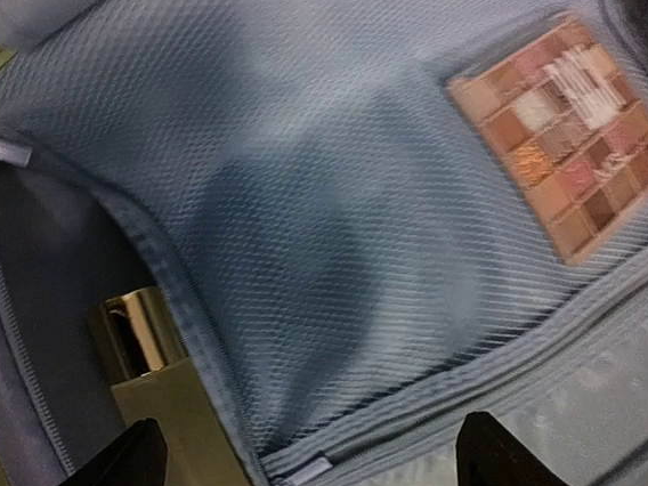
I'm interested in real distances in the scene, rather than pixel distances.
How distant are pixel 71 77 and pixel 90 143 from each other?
0.037 metres

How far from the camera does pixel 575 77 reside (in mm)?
159

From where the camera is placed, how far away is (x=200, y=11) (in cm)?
11.3

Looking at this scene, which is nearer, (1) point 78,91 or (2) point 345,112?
(1) point 78,91

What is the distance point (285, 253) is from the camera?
182 millimetres

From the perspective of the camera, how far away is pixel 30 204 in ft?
0.432

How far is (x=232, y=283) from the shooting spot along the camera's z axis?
0.604 ft

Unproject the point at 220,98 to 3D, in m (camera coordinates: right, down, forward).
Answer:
(-0.044, -0.062, 0.155)

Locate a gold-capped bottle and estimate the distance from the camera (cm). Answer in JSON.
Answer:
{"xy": [168, 379], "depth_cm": 16.8}

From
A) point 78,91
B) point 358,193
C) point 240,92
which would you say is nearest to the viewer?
point 78,91

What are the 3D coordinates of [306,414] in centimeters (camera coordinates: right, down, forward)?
(-0.8, 8.4, 17.7)

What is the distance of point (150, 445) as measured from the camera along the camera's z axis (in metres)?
0.085

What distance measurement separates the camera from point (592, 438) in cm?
15.6

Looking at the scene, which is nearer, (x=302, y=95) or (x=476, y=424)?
(x=476, y=424)

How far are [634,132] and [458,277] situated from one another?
0.129m

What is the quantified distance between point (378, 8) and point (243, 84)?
65mm

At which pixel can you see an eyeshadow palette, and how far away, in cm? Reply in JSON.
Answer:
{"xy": [561, 134], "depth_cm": 16.1}

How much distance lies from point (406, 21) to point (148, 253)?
166 millimetres

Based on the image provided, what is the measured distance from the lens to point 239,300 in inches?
7.23
